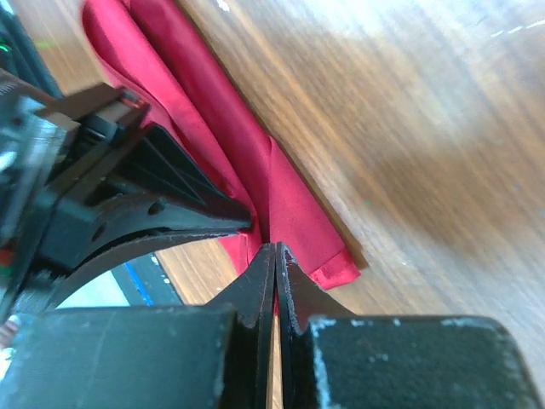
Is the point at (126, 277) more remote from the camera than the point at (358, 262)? yes
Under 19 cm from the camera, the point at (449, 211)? yes
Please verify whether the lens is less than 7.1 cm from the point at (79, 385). yes
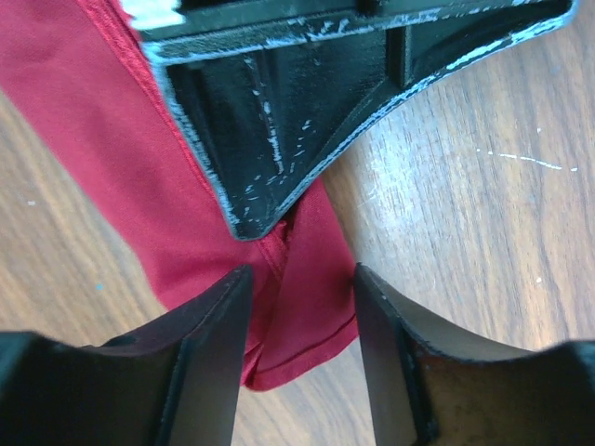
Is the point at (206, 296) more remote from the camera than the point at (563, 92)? no
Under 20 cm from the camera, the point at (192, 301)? yes
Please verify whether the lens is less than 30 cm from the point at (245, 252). yes
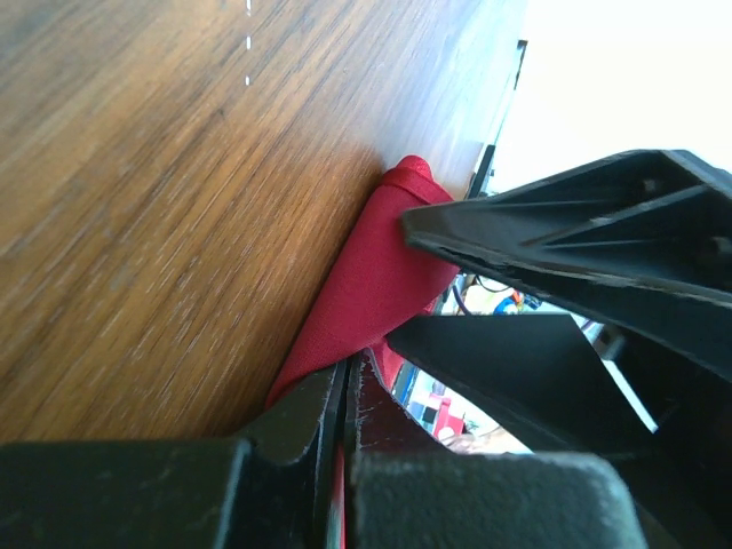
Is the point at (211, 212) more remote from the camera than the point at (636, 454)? no
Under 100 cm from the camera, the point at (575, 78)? yes
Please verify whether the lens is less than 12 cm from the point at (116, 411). yes
